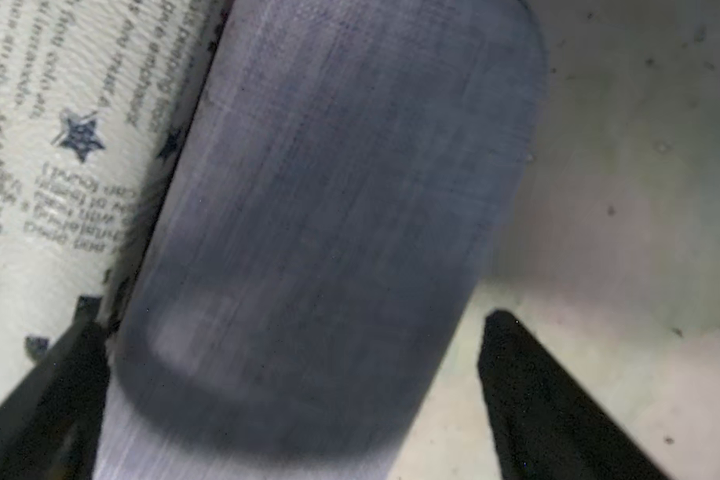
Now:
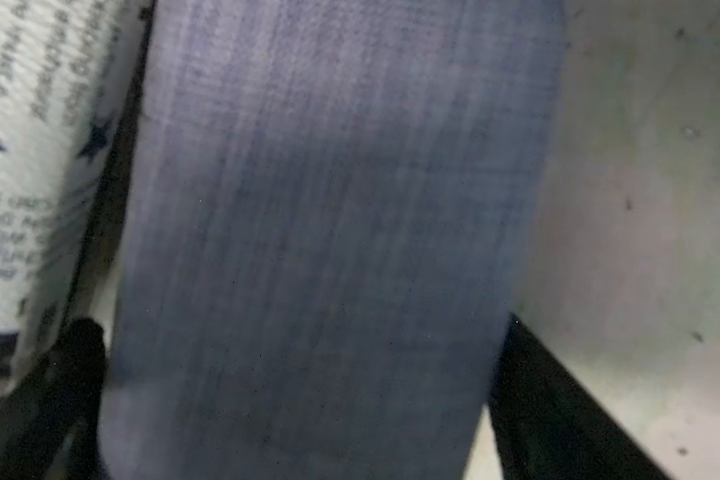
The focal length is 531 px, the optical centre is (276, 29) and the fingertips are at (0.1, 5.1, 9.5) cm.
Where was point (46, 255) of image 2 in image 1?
[128, 235]
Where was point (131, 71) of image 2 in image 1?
[199, 86]
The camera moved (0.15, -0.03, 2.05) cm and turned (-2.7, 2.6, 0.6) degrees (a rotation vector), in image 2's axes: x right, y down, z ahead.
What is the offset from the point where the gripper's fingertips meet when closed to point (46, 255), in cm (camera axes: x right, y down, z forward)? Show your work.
Same point in image 1: (128, 235)
Lens distortion: small
Corrected for the turn = (128, 235) rotated by (2.7, -2.6, -0.6) degrees = (107, 211)
Disparity in x = 107 - 46 = 61 px
Pixels from centre = 107 - 276 = -169 px
Depth = (focal length * move right - pixels from centre * move ahead) / disparity = (531 * 0.15 - (-169) * 2.05) / 61 = (79.65 - (-346.45)) / 61 = 426.1 / 61 = 7.0 cm
Right of the camera ~ -3.0 cm
Down from the camera ~ 2.8 cm
From the fingertips = (right, down, depth) - fingertips = (-3.0, 2.8, 7.0) - (0.1, 5.1, 9.5) = (-3.1, -2.3, -2.5) cm
If I closed now, would that point be between the fingertips? no
